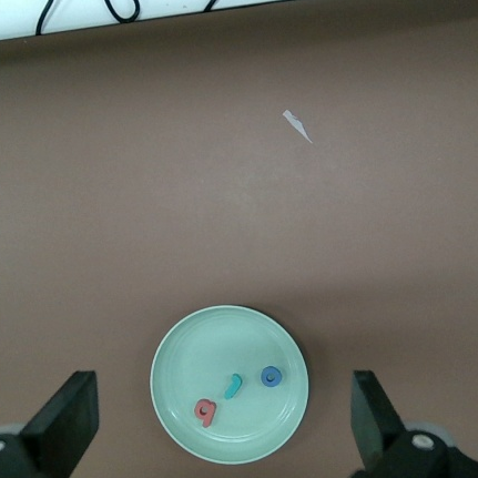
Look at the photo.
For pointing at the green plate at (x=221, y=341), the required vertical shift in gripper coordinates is down.
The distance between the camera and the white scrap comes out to 552 millimeters.
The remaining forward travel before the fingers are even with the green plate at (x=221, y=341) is 377 millimeters.
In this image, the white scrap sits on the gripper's right.
